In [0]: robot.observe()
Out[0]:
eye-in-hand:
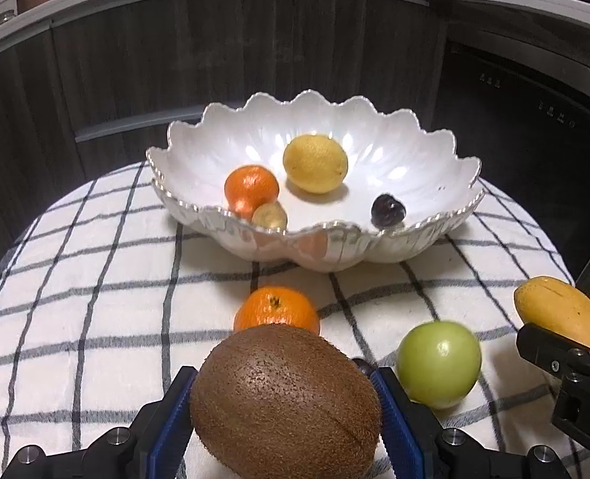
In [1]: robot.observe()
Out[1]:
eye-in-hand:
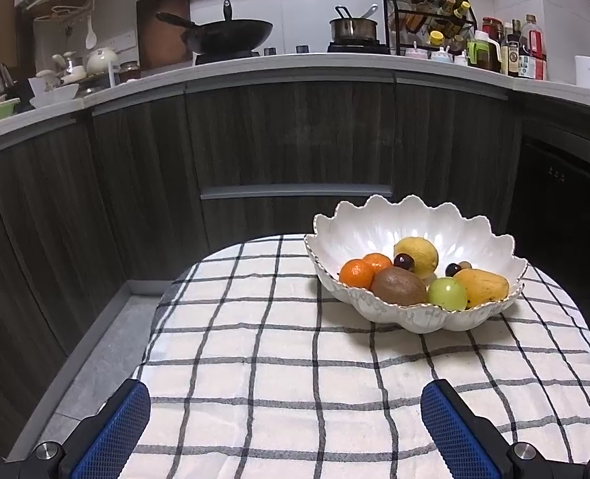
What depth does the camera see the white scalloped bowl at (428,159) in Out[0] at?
31.8 centimetres
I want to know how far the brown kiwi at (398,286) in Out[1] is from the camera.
33.6 centimetres
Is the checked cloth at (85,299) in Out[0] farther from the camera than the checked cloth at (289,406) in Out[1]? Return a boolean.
False
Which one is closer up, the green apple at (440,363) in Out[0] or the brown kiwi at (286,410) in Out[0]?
The brown kiwi
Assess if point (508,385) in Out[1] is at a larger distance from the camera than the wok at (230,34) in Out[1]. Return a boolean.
False
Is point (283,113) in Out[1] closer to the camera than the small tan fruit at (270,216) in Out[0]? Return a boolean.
False
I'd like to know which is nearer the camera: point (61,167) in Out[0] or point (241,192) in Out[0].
Point (241,192) in Out[0]
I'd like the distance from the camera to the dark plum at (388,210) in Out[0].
26.5 centimetres
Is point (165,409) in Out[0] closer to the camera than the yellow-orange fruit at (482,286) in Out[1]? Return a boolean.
True
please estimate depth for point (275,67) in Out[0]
74.9 centimetres
